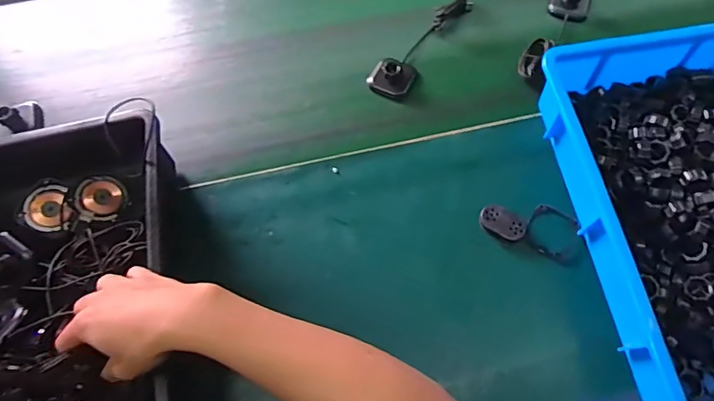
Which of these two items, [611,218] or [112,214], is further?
[112,214]

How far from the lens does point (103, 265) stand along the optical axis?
53.4cm

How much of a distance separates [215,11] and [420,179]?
449 mm

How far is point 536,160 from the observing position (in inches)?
23.02

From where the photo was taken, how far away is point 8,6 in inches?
31.02

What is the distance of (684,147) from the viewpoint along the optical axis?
52.4 centimetres

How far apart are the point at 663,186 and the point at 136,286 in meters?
0.547

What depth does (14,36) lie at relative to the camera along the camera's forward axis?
80.4cm

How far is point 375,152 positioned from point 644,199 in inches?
12.65

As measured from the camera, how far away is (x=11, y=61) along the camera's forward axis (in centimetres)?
77.2

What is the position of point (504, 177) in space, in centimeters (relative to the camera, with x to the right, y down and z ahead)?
(18.2, -2.8, 57.7)

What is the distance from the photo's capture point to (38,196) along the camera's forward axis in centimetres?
58.0

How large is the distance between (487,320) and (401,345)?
4.04 inches

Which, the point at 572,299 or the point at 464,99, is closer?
the point at 572,299

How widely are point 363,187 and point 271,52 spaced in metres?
0.290

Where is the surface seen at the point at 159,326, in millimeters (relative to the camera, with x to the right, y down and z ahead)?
(-147, 94, 380)

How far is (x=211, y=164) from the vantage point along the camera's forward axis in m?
0.643

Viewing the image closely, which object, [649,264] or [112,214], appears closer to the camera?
[649,264]

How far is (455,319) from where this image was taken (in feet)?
1.829

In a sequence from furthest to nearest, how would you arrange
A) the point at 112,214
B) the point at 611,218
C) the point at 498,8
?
the point at 498,8 > the point at 112,214 > the point at 611,218

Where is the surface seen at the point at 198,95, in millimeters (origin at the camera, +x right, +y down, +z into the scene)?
(-234, -157, 728)

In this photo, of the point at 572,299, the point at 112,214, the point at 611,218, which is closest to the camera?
the point at 611,218

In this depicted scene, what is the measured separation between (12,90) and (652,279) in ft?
2.947
